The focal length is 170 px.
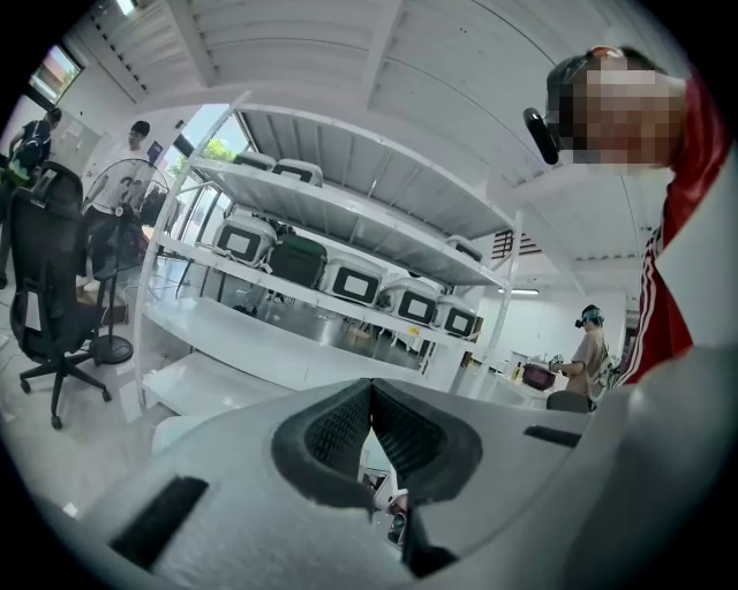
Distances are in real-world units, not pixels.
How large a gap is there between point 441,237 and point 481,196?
628mm

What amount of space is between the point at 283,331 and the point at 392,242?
0.99m

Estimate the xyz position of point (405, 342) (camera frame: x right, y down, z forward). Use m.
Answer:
(0.847, 1.114, 3.715)

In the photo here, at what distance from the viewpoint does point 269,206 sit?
1061 millimetres

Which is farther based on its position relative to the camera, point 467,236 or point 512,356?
point 512,356

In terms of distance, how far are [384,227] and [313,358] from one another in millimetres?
823

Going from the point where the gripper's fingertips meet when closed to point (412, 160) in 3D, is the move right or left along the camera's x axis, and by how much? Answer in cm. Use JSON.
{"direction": "right", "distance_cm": 23.0}

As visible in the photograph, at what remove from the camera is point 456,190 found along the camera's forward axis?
0.89m

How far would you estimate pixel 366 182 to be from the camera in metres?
1.16

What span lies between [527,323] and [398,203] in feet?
14.42

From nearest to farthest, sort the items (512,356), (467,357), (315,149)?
(315,149), (512,356), (467,357)

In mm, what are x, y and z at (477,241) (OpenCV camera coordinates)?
(1003, -465, 1385)

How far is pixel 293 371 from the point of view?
0.74 meters

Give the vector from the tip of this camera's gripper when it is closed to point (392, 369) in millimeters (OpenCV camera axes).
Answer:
(193, 552, 1184)

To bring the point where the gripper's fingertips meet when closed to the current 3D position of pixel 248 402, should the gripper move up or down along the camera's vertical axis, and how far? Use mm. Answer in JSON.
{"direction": "down", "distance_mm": 345}

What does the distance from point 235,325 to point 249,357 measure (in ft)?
1.24

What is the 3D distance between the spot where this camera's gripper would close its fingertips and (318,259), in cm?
86.6

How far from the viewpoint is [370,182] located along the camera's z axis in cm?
113.9

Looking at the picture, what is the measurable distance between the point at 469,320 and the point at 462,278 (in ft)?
0.97

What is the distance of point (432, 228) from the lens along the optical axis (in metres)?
1.45

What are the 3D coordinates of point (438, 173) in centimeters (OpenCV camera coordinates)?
(38.6, -64.3, 78.9)

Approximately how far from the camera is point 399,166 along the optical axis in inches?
34.89

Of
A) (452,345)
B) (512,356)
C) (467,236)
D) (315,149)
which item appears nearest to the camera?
(452,345)

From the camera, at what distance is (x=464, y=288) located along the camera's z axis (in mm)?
1360

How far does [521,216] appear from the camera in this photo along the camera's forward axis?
93.9cm

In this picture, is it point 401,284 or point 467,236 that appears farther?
point 467,236
